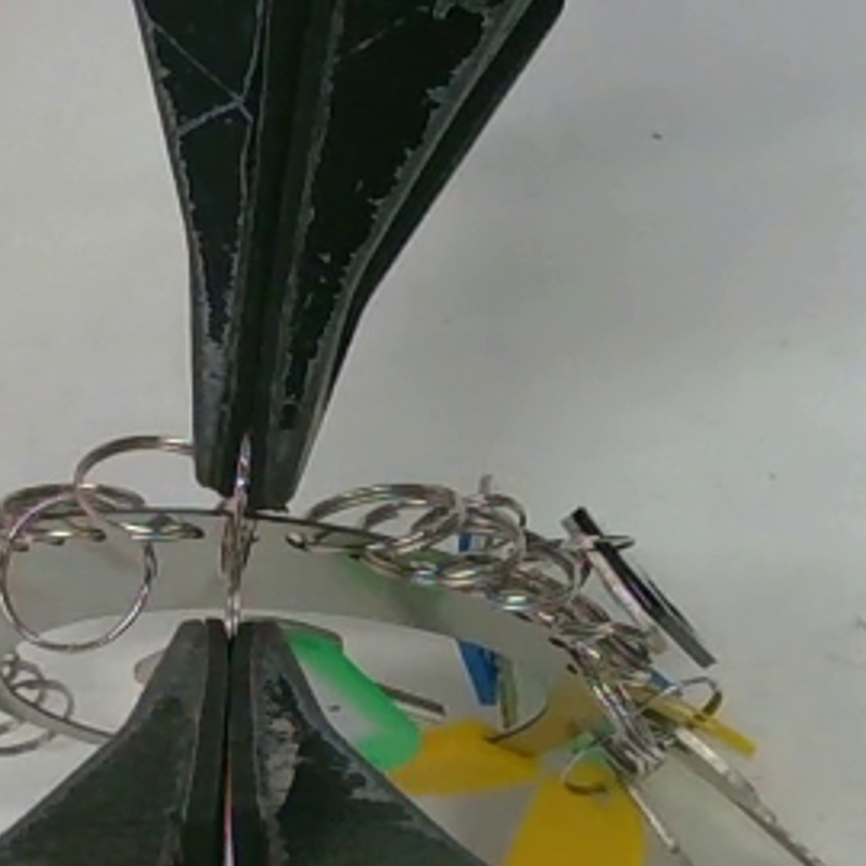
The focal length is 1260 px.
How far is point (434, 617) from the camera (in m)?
0.164
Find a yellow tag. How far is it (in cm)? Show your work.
Position in the image: (575, 848)
Edges: (521, 829), (643, 829)
Span in the image = 643 − 521 = 122 px
Physical span ≈ 2.1 cm
Distance from the camera = focal length × physical span / span in the image = 1260 × 2.1 / 122 = 21.7 cm
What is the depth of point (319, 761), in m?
0.099
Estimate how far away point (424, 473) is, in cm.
27.4
